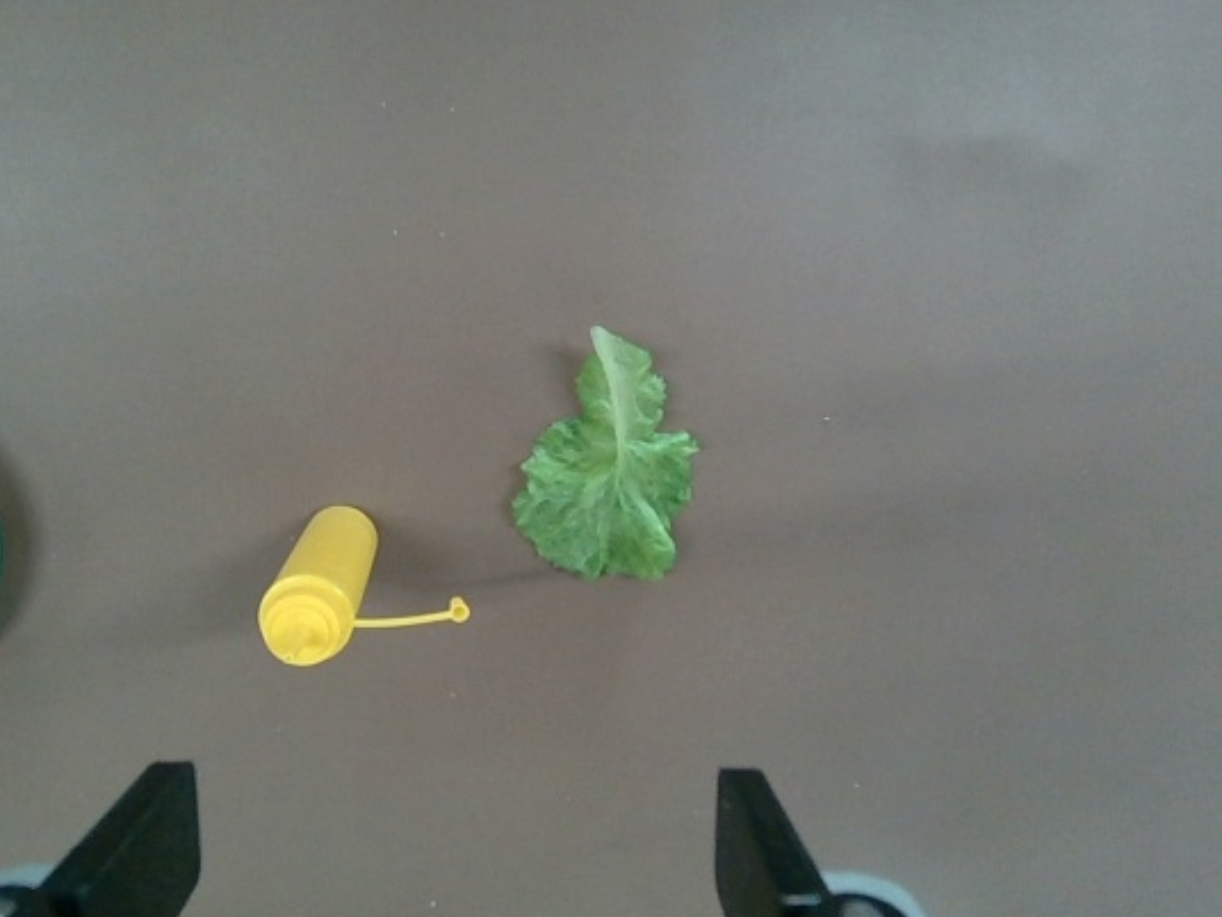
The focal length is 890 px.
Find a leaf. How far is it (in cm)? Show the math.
Position in the image: (605, 491)
Endpoints: (567, 572), (665, 383)
Span in pixels = √((665 − 567)² + (572 − 383)²) = 213 px
Physical span ≈ 13.9 cm
Distance = focal length × physical span / span in pixels = 890 × 13.9 / 213 = 58.1 cm
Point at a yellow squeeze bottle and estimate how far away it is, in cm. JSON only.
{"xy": [313, 601], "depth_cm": 43.4}
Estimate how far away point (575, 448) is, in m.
0.571
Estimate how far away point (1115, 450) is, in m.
0.609
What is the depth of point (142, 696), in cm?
59.5
